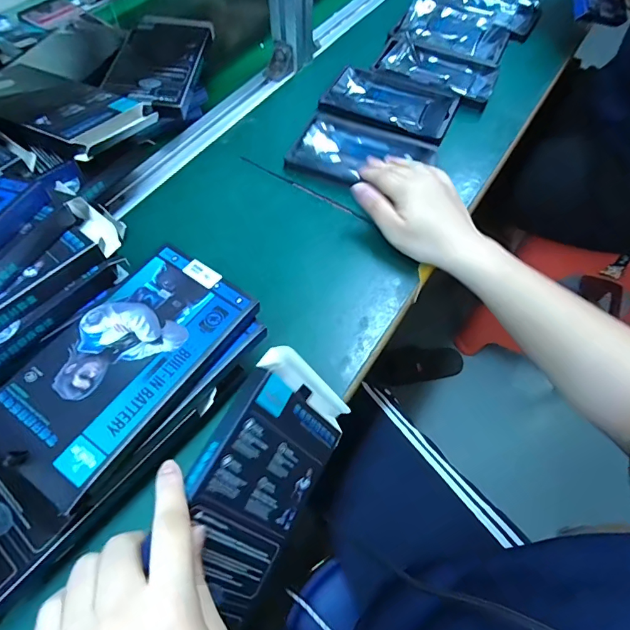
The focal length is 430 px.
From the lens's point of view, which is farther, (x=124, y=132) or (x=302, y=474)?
(x=124, y=132)

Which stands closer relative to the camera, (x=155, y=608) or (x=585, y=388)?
(x=155, y=608)

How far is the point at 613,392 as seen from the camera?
1.170 feet

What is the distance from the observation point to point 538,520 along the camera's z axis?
28.75 inches

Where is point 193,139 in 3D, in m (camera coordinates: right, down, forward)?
(-0.147, -0.211, 0.514)

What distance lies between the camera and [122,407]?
277mm

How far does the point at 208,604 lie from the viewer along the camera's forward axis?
0.730 feet

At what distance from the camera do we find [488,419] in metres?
0.785

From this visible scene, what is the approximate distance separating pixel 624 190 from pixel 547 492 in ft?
1.699

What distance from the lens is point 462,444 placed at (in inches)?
31.55

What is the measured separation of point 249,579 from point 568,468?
0.642m

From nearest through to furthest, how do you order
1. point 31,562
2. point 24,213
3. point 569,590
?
point 569,590, point 31,562, point 24,213

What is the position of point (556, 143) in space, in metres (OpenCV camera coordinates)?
(0.424, -0.302, 0.747)

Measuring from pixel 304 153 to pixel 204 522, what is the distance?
1.271 ft

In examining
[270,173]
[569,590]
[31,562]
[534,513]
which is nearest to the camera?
[569,590]

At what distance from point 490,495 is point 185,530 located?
70.2cm

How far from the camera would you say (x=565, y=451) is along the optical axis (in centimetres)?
71.5

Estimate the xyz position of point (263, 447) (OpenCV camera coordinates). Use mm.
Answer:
(-33, 87, 278)

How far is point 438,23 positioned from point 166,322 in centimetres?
61.7

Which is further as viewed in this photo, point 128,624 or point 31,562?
point 31,562

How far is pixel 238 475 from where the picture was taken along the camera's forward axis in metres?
0.267

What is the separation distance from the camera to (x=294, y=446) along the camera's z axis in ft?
0.976

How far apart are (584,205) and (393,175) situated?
1.682ft
